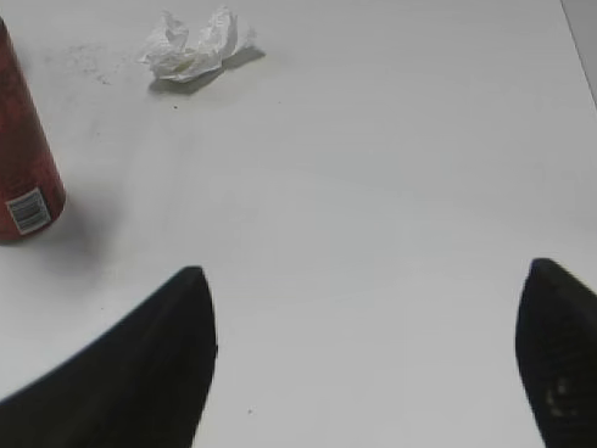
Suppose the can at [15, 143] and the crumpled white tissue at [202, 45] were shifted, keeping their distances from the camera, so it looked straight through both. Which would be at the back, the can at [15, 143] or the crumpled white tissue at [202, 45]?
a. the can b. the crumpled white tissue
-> b. the crumpled white tissue
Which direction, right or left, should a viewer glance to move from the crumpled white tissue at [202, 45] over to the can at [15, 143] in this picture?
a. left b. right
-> a. left
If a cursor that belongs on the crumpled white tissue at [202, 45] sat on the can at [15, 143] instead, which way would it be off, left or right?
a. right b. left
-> b. left
